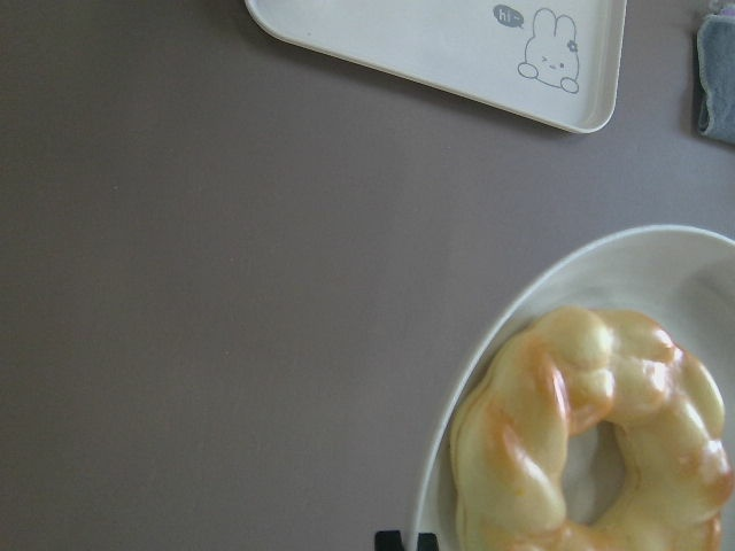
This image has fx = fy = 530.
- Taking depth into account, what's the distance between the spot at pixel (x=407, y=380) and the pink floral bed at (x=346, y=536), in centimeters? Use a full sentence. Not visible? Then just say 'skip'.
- skip
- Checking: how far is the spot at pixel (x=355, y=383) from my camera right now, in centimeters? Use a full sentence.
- Looking through the camera, the spot at pixel (x=355, y=383) is about 37.5 cm away.
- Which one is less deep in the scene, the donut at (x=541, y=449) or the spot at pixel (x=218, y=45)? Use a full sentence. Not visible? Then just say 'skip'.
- Between the donut at (x=541, y=449) and the spot at pixel (x=218, y=45), the one closer to the camera is the donut at (x=541, y=449).
